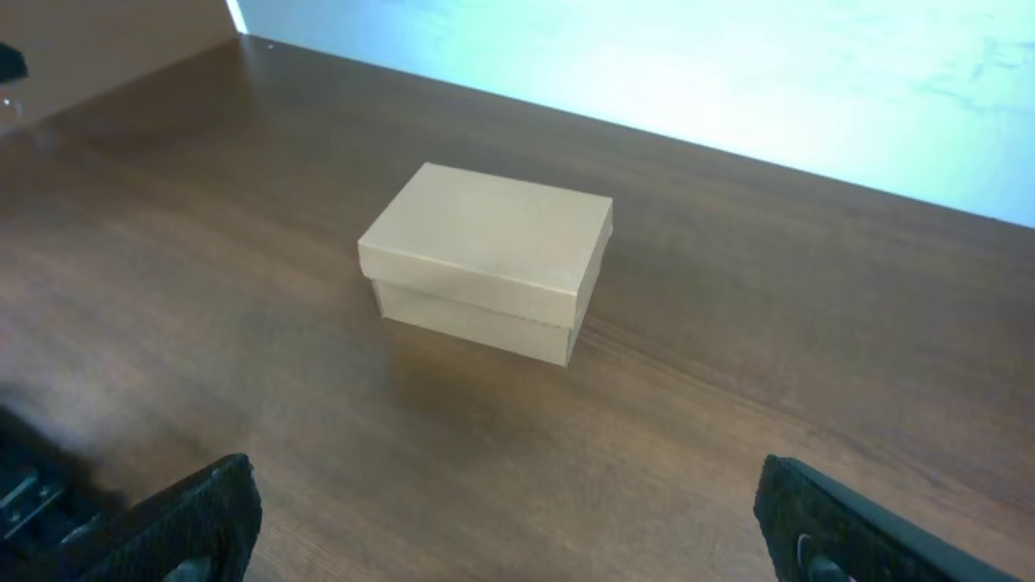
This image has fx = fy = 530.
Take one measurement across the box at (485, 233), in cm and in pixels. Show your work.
Physical size ≈ 15.9 cm
Edges: (458, 335), (501, 177)
Apparent size = √((501 − 458)² + (335 − 177)²) = 164 px
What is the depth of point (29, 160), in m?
0.74
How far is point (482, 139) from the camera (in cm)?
77.4
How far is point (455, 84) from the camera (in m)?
0.90
